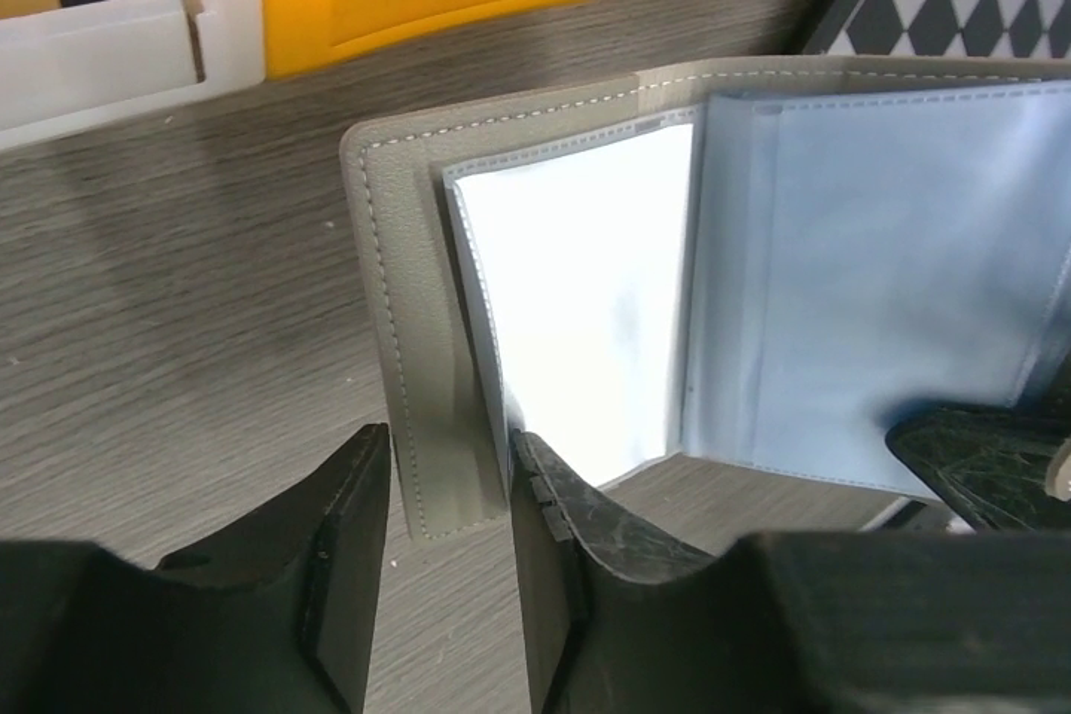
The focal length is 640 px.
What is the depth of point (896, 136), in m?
0.111
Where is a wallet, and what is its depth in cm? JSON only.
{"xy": [735, 386], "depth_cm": 15.4}
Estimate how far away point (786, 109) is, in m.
0.119
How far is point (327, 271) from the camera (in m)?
0.210
